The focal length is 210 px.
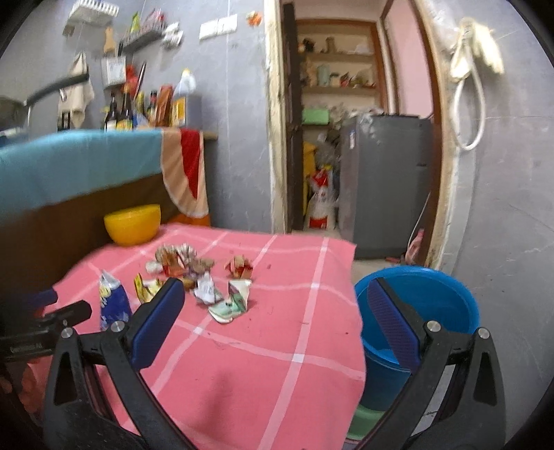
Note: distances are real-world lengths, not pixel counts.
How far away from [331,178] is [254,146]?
3.410 ft

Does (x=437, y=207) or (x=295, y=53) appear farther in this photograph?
(x=295, y=53)

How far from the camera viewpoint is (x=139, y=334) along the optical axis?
58 mm

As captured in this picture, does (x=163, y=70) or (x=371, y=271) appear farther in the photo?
(x=371, y=271)

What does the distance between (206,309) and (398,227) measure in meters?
1.184

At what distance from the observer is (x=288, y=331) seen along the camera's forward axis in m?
0.188

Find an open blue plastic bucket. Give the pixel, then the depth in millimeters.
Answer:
[433,305], 348 millimeters

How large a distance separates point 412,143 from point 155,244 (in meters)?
1.231

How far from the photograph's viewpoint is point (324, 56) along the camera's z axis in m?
1.552

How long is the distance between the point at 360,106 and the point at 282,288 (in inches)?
80.50

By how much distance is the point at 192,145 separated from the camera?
597 mm

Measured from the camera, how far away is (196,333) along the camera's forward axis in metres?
0.187

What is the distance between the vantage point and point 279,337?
7.16 inches

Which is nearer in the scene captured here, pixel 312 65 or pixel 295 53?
pixel 295 53

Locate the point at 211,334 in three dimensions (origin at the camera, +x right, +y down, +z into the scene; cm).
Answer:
(-6.3, 11.6, 18.7)

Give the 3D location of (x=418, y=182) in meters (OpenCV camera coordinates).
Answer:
(0.819, -0.211, 0.982)

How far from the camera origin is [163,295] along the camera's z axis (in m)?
0.083

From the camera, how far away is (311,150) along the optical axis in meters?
1.590
